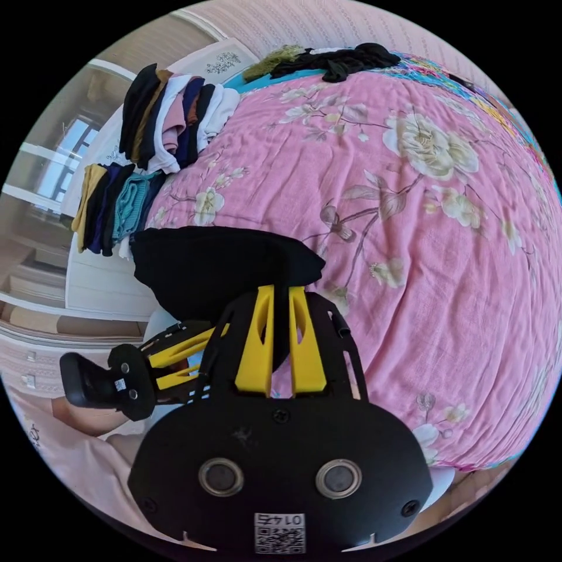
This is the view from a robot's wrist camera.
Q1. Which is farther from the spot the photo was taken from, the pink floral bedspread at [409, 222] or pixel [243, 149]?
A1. pixel [243, 149]

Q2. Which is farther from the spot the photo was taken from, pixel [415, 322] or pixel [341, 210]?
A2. pixel [341, 210]

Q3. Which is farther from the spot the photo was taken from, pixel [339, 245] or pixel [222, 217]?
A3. pixel [222, 217]

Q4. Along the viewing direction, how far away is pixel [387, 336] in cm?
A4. 12.8

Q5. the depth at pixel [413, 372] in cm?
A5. 11.0

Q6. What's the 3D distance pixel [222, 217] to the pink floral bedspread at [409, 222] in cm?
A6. 25.8

